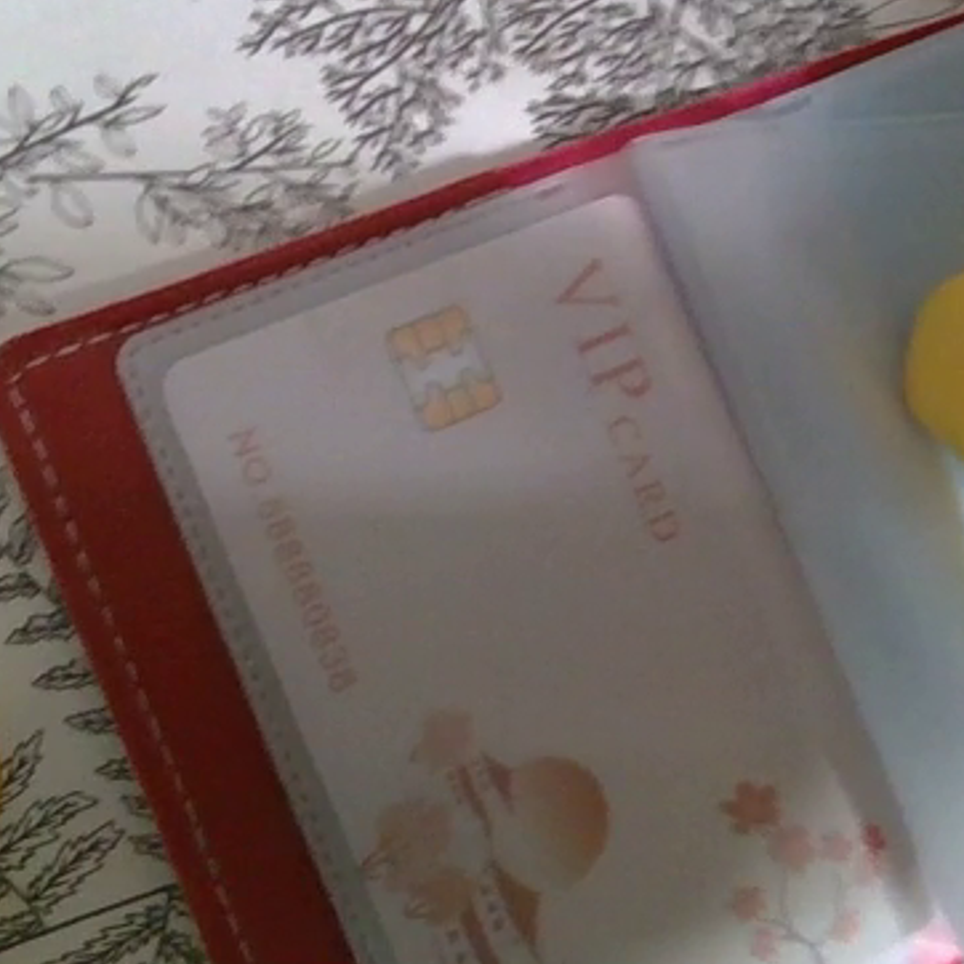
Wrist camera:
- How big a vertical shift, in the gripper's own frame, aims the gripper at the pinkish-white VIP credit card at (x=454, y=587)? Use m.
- 0.004 metres up.
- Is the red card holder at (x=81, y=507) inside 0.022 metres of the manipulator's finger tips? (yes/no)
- No.
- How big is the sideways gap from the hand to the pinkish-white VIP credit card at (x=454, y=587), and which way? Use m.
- 0.005 metres left.
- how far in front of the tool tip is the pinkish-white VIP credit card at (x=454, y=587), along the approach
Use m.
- Approximately 0.014 metres.
